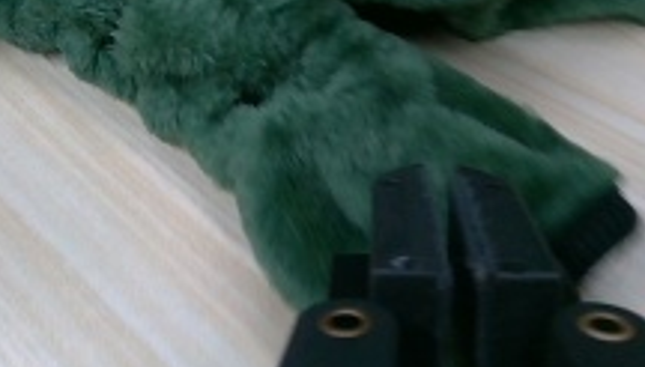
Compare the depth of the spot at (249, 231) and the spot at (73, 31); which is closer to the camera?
That's the spot at (249, 231).
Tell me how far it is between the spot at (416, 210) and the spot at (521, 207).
Roughly 1.4 centimetres in a straight line.
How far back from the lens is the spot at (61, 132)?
That's 18.2 centimetres.
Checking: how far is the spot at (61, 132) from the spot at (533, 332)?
14.9 centimetres or so.
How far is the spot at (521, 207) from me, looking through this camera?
That's 8.4 centimetres.
